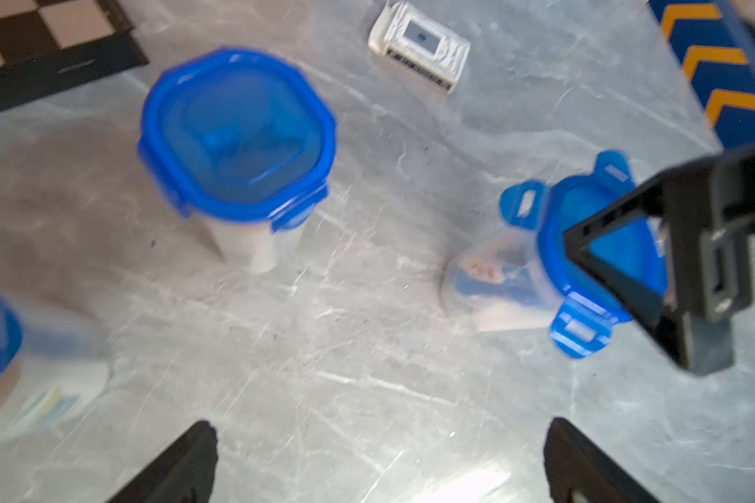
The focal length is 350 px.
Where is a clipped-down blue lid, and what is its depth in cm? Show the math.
Position in the image: (237, 132)
Edge pixels: (179, 213), (308, 81)
Size in pixels = sqrt((308 - 179)**2 + (213 - 81)**2) = 185 px
Real size ~ 8.7 cm
Depth = focal length * real size / size in pixels = 350 * 8.7 / 185 = 16.5 cm
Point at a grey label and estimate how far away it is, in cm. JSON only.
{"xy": [418, 45], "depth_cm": 38.8}
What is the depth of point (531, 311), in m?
0.24
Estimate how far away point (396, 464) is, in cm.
27.7
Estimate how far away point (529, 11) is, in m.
0.49
